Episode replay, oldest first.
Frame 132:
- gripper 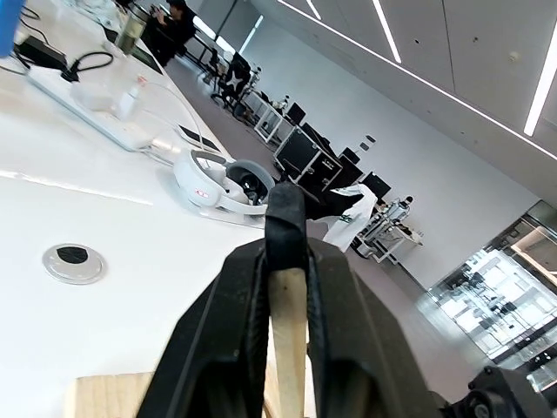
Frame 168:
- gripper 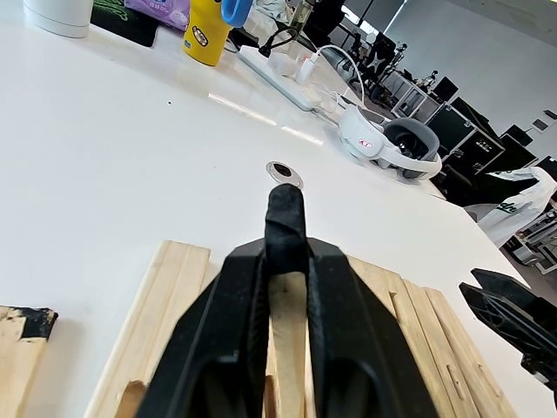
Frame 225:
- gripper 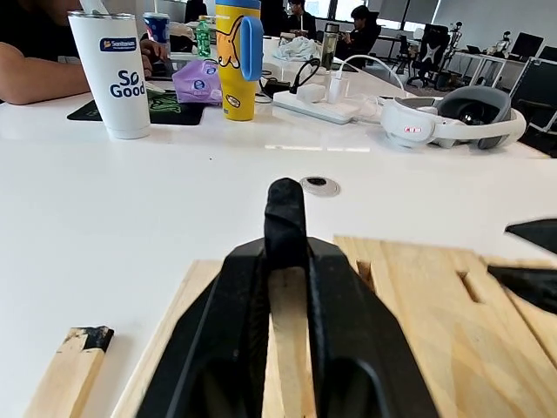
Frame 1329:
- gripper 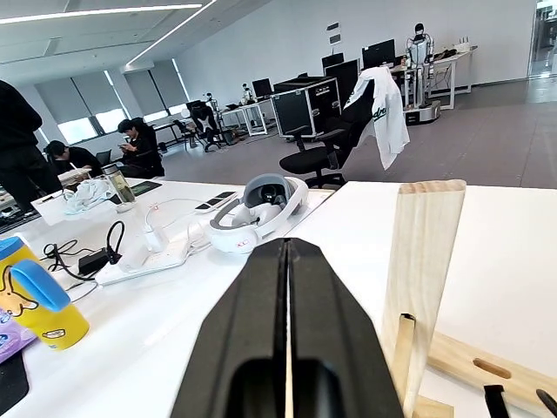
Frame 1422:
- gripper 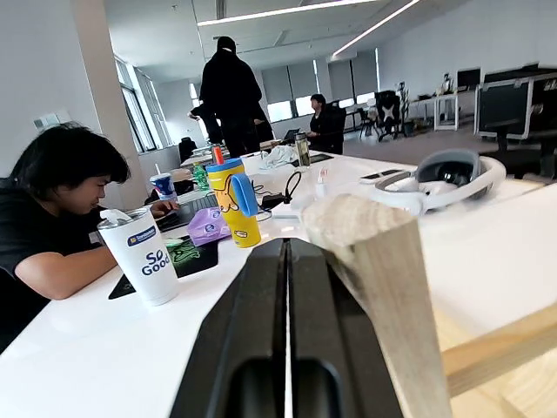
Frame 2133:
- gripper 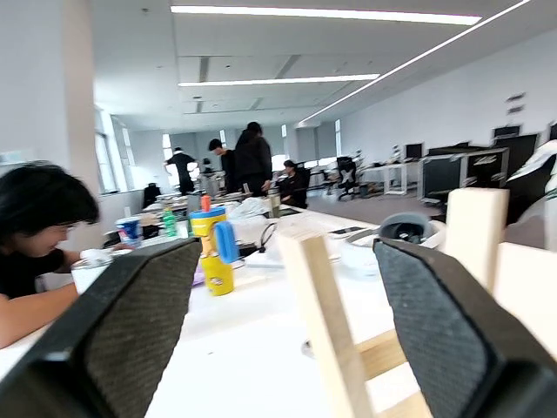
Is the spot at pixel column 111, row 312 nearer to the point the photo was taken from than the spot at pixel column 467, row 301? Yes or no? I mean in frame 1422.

no

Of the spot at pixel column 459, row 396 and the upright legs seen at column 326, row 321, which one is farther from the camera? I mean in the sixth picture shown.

The upright legs seen at column 326, row 321 is the more distant one.

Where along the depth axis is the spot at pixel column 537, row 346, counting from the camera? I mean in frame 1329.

I'd say 250 mm.

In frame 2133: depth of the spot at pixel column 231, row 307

About 567 mm.

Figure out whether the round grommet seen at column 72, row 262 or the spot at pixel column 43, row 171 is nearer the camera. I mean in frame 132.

The closer one is the round grommet seen at column 72, row 262.

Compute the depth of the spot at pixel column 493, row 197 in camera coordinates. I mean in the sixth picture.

Roughly 208 mm.

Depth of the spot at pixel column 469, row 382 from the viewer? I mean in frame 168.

The camera is 248 mm from the spot at pixel column 469, row 382.

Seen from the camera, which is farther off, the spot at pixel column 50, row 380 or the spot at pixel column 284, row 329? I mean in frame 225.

The spot at pixel column 50, row 380, by depth.

